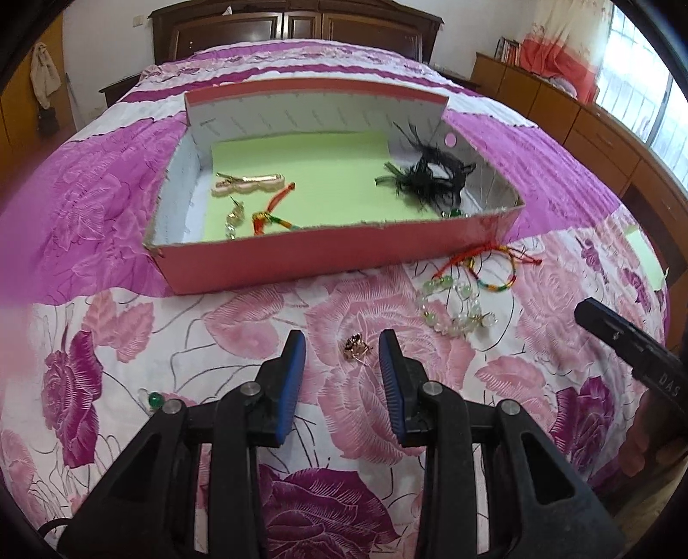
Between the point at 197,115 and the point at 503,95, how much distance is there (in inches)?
86.89

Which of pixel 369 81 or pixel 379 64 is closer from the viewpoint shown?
pixel 369 81

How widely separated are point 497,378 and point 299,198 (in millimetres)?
203

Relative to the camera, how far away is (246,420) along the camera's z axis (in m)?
0.06

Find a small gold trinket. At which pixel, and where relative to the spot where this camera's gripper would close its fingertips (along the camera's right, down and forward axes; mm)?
(355, 344), offset (9, 5, 17)

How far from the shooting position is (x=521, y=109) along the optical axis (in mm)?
1280

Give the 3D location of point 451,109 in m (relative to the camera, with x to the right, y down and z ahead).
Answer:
(0.276, -0.408, 0.517)

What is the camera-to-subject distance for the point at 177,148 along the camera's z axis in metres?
0.17

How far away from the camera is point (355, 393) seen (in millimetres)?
129

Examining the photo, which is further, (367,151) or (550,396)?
(367,151)

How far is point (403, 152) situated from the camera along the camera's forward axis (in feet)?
0.94

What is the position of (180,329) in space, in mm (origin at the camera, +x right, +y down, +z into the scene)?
(-95, 32, 135)

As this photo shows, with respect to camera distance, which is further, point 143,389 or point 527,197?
point 527,197

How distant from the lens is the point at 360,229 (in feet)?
0.45

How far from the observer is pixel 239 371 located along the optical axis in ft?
0.42

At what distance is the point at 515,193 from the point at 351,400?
0.689 feet

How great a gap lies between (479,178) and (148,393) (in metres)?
0.33

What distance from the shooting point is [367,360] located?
142mm
